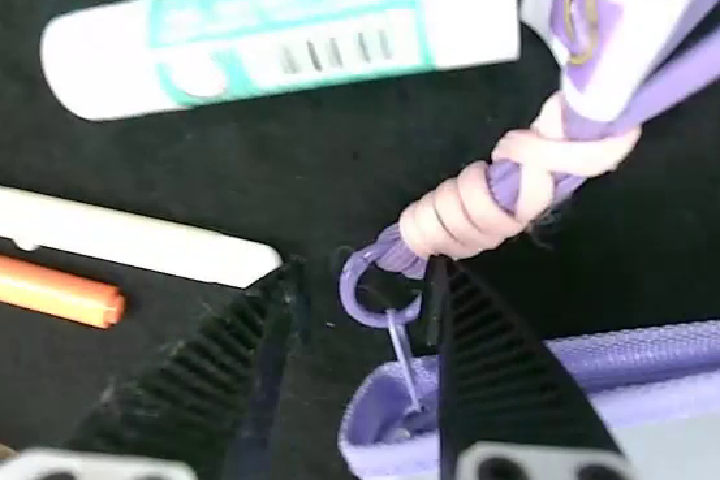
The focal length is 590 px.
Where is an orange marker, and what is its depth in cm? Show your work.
Location: (29, 285)
Endpoints: (24, 309), (36, 264)
Span in the image = √((36 - 24)² + (309 - 264)²) = 47 px
True span ≈ 1.3 cm
Depth = focal length × true span / span in the image = 590 × 1.3 / 47 = 16.3 cm
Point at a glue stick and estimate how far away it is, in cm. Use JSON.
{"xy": [280, 20], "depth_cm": 9.5}
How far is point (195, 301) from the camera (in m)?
0.161
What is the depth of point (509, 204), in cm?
11.3
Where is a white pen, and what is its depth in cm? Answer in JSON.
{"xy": [93, 229], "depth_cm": 14.5}
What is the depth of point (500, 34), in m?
0.091
